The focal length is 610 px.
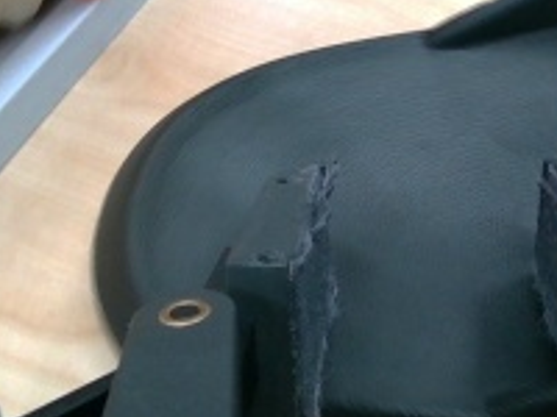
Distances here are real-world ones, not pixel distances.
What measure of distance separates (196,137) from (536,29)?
0.10 meters

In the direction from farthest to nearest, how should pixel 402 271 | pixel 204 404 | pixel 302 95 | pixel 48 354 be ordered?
pixel 302 95, pixel 48 354, pixel 402 271, pixel 204 404

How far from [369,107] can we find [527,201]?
0.156 feet

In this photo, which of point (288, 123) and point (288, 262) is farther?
point (288, 123)

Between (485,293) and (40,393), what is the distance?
0.09 metres

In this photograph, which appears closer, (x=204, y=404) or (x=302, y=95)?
(x=204, y=404)

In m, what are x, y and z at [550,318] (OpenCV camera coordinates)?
(0.042, 0.017, 0.089)

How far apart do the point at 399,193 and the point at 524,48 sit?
65 mm

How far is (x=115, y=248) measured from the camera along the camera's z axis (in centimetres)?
12.5

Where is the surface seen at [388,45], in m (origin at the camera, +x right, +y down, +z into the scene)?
(0.030, -0.045, 0.161)

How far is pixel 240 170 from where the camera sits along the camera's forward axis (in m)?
0.14

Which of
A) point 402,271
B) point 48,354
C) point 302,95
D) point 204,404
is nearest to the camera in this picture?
point 204,404

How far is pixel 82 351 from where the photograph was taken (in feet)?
0.43

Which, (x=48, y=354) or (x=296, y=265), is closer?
(x=296, y=265)

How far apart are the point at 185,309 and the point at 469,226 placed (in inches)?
2.56

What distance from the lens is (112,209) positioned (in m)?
0.14

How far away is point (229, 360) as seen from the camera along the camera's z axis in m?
0.06

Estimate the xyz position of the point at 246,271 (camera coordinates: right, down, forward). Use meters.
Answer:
(-0.003, 0.007, 0.072)

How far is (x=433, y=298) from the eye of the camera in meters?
0.10

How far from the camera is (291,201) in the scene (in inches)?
3.43

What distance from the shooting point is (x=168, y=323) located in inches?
2.76

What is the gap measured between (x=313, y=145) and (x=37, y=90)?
0.229 ft

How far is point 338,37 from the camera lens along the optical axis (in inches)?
6.59
